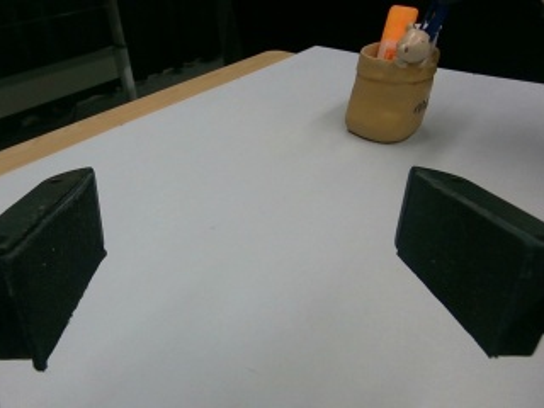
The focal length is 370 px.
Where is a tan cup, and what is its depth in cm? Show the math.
Pixel: (393, 87)
Opposite edges: (356, 83), (427, 100)
Span in pixels = sqrt((427 - 356)^2 + (100 - 83)^2) = 73 px
Physical span ≈ 6.8 cm
Depth = focal length * physical span / span in pixels = 370 * 6.8 / 73 = 34.5 cm
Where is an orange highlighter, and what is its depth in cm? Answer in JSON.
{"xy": [398, 17], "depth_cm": 35.6}
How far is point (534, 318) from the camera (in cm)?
7.0
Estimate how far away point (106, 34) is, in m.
2.043
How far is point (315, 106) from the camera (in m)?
0.447
